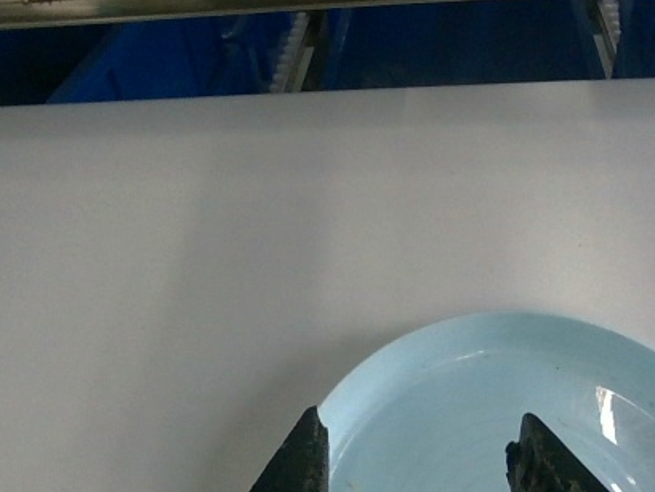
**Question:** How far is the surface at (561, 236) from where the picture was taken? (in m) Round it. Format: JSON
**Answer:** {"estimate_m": 0.32}

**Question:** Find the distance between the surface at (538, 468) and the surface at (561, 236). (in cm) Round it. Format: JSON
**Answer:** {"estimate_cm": 26}

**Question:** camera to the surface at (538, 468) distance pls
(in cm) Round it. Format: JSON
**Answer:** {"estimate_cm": 8}

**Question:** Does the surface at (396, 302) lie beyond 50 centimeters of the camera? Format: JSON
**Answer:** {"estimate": false}

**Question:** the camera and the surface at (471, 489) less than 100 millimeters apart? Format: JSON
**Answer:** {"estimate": false}

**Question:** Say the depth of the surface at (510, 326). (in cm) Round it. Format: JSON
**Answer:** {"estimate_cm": 27}

